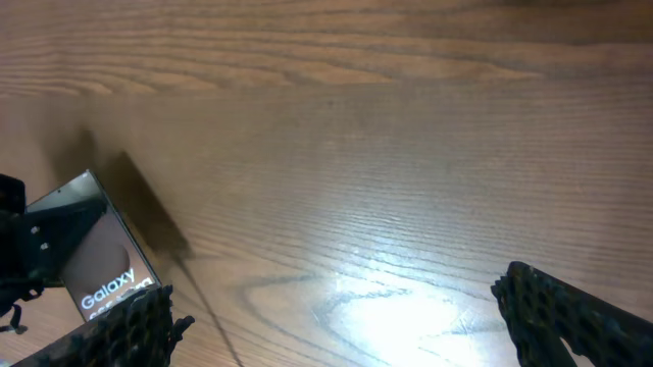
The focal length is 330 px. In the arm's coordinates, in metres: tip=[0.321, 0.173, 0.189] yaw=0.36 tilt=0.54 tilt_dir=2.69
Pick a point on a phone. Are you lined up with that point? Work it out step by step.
Phone: at (107, 269)
Where the gripper would land: (414, 214)
Offset right in the picture ~ -0.302 m
Offset up in the picture ~ -0.070 m
Picture right, in the arm's axes = (cos(yaw), sin(yaw)) = (cos(0.36), sin(0.36)) = (0.936, 0.352)
Picture up, in the arm's axes = (-sin(yaw), cos(yaw)) = (-0.352, 0.936)
Move = offset right * picture right + offset up * picture up = -0.302 * (0.936, 0.352) + (-0.070) * (-0.352, 0.936) = (-0.258, -0.172) m
New position = tip + move = (0.321, 0.173) + (-0.258, -0.172) = (0.063, 0.001) m
Length of the move = sqrt((-0.258)**2 + (-0.172)**2) = 0.310 m
Lined up (within 0.02 m)? 0.310 >= 0.02, so no
